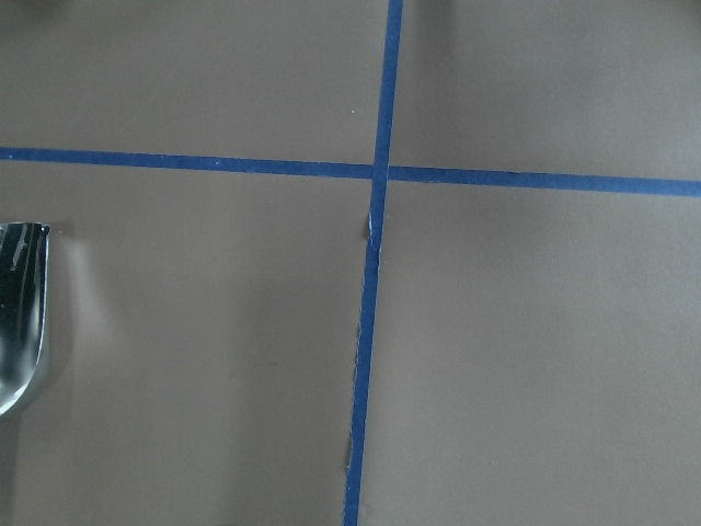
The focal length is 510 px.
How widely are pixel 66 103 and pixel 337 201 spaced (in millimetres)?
226

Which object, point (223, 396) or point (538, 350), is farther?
point (223, 396)

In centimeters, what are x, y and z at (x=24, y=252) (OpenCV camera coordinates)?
(-24.4, -0.7, 37.8)

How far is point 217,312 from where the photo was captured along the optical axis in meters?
0.362

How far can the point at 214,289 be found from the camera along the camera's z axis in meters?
0.363

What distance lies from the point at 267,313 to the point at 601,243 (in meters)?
0.228

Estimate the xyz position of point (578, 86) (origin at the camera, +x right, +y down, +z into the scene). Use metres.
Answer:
(0.150, -0.116, 0.335)

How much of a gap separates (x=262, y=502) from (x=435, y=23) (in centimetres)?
35.2

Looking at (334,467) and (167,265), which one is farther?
(167,265)

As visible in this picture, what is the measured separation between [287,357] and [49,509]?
0.213 meters

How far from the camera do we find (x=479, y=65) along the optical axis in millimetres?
345

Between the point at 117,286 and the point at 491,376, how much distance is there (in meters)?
0.274

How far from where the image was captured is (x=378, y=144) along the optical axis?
1.153 feet

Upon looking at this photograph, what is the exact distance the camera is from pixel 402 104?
0.351m

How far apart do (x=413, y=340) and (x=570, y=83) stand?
200 millimetres

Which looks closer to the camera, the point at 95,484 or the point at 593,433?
the point at 593,433

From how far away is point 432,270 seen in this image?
0.342 m

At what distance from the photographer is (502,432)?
12.98 inches

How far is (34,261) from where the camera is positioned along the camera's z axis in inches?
14.88

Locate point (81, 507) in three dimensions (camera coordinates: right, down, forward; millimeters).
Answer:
(-197, 180, 368)

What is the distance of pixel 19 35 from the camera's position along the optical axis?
397 mm
